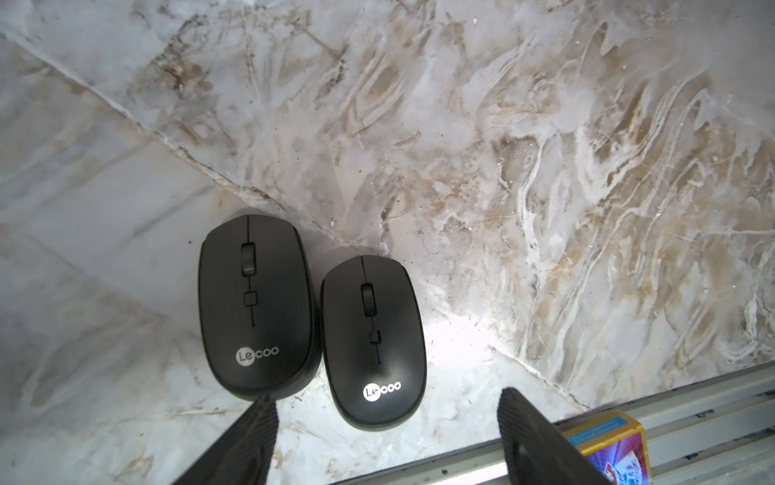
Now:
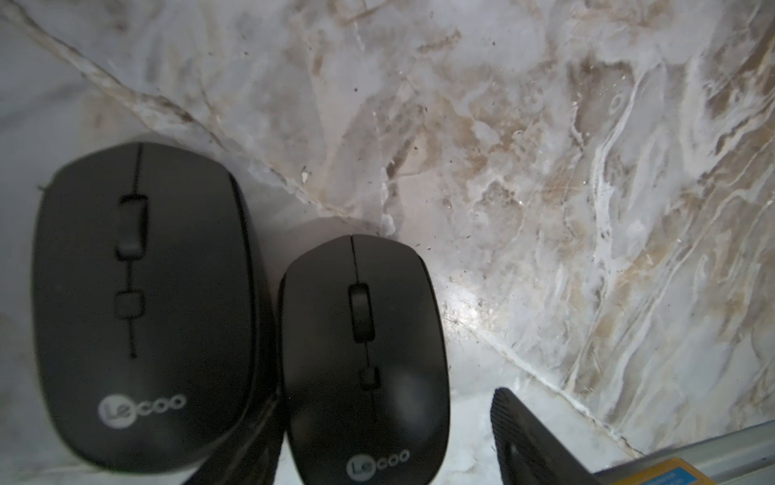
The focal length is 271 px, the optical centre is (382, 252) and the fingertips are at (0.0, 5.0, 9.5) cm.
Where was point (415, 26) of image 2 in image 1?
[393, 132]
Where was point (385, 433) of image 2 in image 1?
[385, 371]
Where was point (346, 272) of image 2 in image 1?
[359, 277]
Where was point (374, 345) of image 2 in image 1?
[376, 318]
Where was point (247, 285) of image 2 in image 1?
[306, 288]
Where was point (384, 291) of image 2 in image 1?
[382, 288]
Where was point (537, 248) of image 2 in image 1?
[485, 258]
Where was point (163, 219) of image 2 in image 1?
[263, 254]
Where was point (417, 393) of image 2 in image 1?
[404, 347]
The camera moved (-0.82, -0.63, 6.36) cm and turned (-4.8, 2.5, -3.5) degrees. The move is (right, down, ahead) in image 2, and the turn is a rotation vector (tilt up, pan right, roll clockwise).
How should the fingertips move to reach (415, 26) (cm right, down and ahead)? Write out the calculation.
Same point in image 1: (393, 132)
Lens distortion: small
With the camera's turn undone = (393, 132) rotated by (4.8, -2.5, 3.5) degrees = (390, 105)
Disparity in y = 105 - 26 = 79 px
Pixels from centre = 105 - 252 = -147 px
Depth = (focal length · move down - pixels from centre · move ahead) / disparity = (271 · (-0.63) - (-147) · 6.36) / 79 = (-170.73 - (-934.92)) / 79 = 764.19 / 79 = 9.7 cm
Right of the camera ≈ 1.2 cm
Down from the camera ≈ -7.6 cm
From the fingertips = (right, down, depth) - fingertips = (1.2, -7.6, 9.7) - (0.0, 5.0, 9.5) = (1.2, -12.6, 0.2) cm
Between the fingers? no
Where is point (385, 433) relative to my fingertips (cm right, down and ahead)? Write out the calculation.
Same point in image 1: (385, 371)
Lens distortion: small
With the camera's turn undone = (385, 371) rotated by (4.8, -2.5, 3.5) degrees = (367, 345)
Disparity in y = 345 - 433 = -88 px
Pixels from centre = 345 - 252 = 93 px
Depth = (focal length · move down - pixels from centre · move ahead) / disparity = (271 · (-0.63) - 93 · 6.36) / (-88) = (-170.73 - 591.48) / (-88) = -762.21 / (-88) = 8.7 cm
Right of the camera ≈ 0.1 cm
Down from the camera ≈ 5.4 cm
From the fingertips = (right, down, depth) - fingertips = (0.1, 5.4, 8.7) - (0.0, 5.0, 9.5) = (0.1, 0.4, -0.8) cm
Between the fingers? yes
